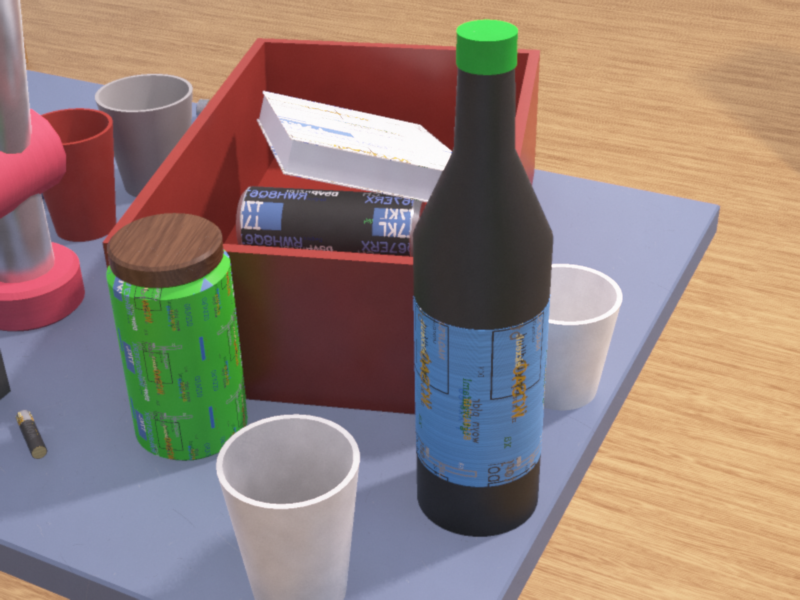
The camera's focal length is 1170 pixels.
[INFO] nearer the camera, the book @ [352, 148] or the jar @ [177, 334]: jar
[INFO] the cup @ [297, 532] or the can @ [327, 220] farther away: can
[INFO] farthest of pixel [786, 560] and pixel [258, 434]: pixel [786, 560]
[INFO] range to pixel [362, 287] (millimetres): 753
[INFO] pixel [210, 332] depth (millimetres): 717
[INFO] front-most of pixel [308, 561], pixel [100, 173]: pixel [308, 561]
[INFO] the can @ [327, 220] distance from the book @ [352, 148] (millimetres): 56
